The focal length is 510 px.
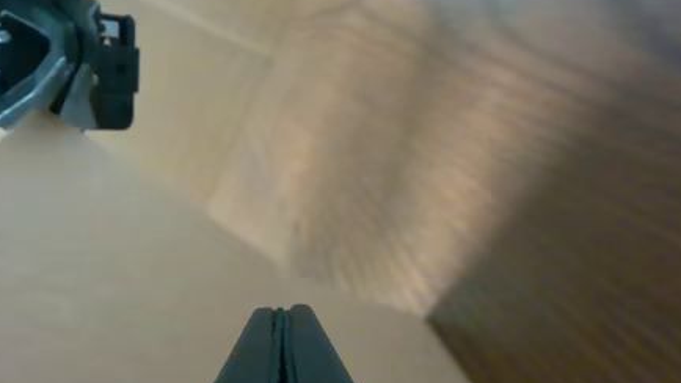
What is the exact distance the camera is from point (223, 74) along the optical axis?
2.998 ft

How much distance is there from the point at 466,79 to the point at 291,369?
298mm

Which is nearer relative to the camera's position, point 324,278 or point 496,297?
point 496,297

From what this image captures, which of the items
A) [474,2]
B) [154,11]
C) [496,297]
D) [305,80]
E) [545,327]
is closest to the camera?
[545,327]

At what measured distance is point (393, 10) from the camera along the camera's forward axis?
0.485 m

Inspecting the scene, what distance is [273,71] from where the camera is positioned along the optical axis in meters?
0.867

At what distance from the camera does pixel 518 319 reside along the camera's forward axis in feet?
0.799

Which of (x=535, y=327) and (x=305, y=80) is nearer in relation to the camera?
(x=535, y=327)

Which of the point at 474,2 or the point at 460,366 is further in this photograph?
the point at 474,2

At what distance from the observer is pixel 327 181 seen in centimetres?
49.7

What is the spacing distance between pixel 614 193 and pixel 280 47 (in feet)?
2.468

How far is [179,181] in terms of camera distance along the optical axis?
963 mm

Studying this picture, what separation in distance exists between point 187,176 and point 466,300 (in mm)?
780

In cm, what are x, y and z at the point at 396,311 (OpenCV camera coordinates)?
(3.1, 6.8, 30.0)

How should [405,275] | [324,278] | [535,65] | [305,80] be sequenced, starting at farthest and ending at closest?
[305,80] → [324,278] → [405,275] → [535,65]

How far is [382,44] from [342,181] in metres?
0.137

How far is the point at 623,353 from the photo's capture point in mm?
198

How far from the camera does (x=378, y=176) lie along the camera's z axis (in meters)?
0.403

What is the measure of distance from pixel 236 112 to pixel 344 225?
22.63 inches

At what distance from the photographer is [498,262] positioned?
0.265 meters

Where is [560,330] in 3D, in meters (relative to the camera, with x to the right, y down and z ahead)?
(0.089, 0.056, 0.223)

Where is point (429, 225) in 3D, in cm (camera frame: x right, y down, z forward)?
(5.4, 2.0, 32.7)

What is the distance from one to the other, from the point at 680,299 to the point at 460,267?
11.3 cm
